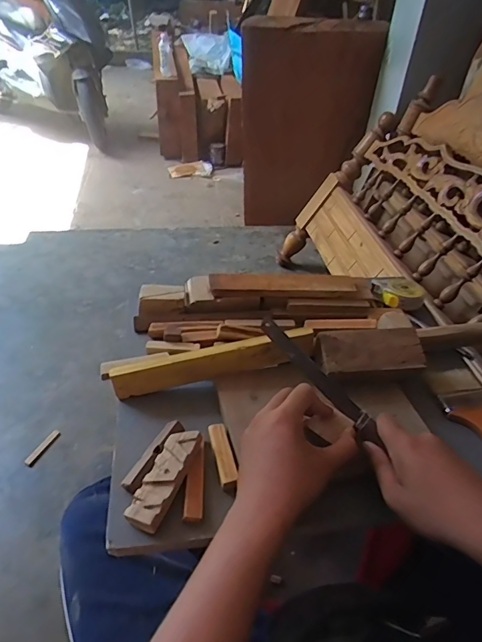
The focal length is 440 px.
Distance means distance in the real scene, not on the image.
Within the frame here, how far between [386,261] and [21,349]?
1.089 meters

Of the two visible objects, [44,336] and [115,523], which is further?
[44,336]

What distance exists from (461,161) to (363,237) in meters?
0.311

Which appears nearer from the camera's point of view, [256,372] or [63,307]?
[256,372]

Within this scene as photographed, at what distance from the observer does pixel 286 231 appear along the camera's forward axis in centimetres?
197.6

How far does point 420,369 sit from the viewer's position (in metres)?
0.530

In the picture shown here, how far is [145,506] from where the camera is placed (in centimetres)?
41.1

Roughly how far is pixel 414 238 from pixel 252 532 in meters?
1.011

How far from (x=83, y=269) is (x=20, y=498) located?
0.880 metres

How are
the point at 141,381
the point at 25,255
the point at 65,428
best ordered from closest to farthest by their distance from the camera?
1. the point at 141,381
2. the point at 65,428
3. the point at 25,255

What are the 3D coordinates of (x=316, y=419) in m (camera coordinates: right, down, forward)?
(0.076, 0.100, 0.448)

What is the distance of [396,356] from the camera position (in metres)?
0.532

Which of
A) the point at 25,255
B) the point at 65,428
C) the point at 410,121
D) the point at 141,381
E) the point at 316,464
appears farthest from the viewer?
the point at 25,255

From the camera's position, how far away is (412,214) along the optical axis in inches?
49.80

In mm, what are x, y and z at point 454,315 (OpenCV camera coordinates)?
(522, -14, 1083)

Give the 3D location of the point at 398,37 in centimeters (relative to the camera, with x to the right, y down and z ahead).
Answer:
(53.6, -96.2, 150.3)

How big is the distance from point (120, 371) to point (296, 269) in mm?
1328

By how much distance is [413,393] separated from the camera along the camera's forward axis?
1.742 feet

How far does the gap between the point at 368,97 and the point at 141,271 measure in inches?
42.59

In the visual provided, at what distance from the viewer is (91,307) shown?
1.471m

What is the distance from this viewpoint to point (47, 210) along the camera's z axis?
237.6 centimetres

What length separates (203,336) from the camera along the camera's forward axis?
0.600 meters

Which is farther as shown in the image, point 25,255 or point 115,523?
point 25,255
